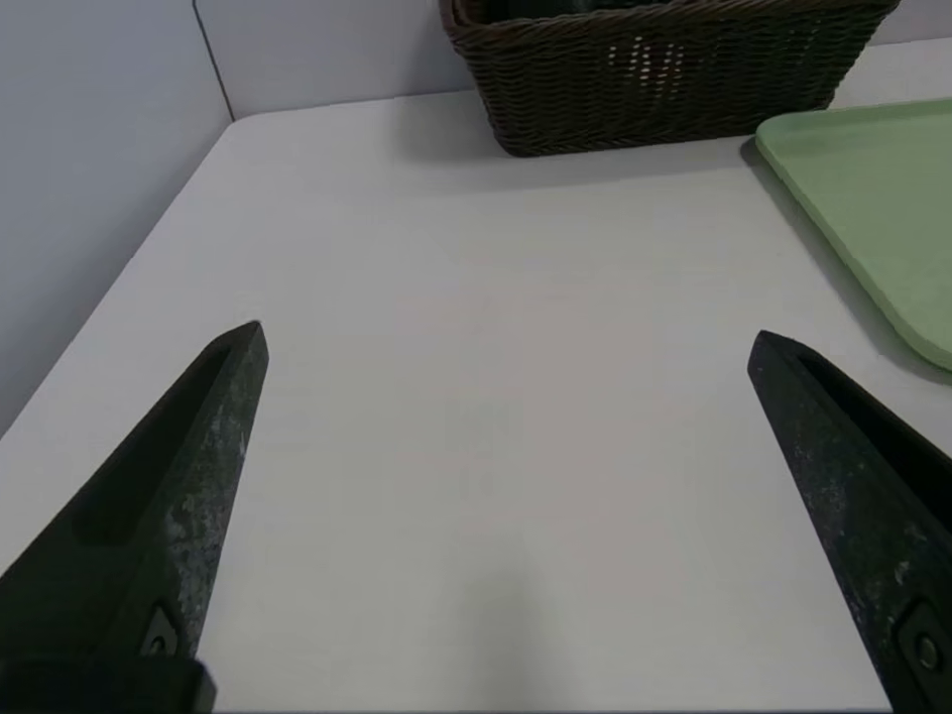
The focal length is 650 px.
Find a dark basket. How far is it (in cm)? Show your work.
Position in the image: (660, 82)
Edges: (473, 78), (842, 78)
Apparent span = 842 − 473 = 369 px
True span ≈ 24.8 cm
Depth = focal length × true span / apparent span = 650 × 24.8 / 369 = 43.7 cm
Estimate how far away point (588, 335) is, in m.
0.318
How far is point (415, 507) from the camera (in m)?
0.254
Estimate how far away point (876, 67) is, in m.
0.537
